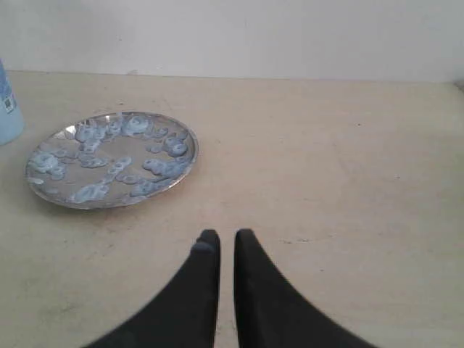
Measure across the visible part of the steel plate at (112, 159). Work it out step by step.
True size: about 19.6 cm
Opposite edges: (25, 169), (196, 151)
Size in pixels = sqrt((196 - 25)^2 + (169 - 151)^2) = 172 px
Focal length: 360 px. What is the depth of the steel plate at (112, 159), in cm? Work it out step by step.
Distance = focal length * true size / size in pixels = 360 * 19.6 / 172 = 41.0 cm
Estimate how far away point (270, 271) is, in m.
0.089
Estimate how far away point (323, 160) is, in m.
0.454
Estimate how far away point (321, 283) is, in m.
0.308
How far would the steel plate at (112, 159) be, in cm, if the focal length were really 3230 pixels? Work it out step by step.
Distance = focal length * true size / size in pixels = 3230 * 19.6 / 172 = 368.1 cm
